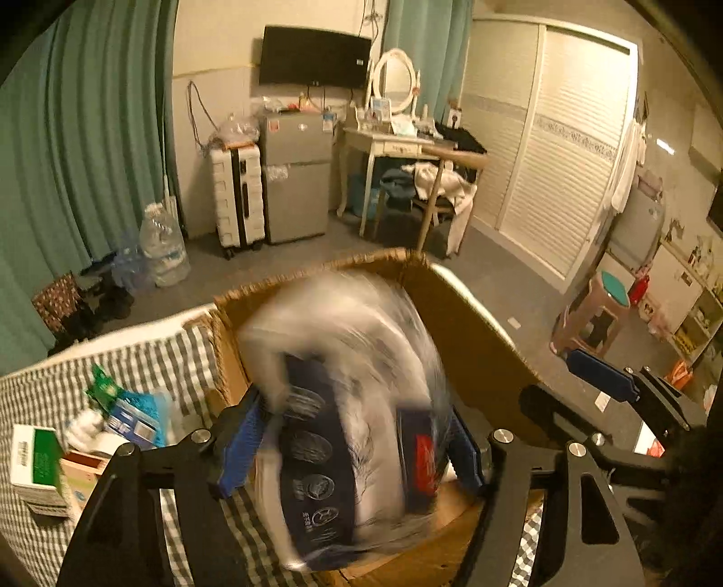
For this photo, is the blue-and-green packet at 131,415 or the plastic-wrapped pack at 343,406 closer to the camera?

the plastic-wrapped pack

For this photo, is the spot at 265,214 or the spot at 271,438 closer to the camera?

the spot at 271,438

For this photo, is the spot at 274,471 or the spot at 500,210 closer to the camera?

the spot at 274,471

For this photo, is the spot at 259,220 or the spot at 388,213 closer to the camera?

the spot at 259,220

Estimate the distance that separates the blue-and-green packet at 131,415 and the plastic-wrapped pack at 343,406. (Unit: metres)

0.3 m

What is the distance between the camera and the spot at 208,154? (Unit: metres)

1.2 m

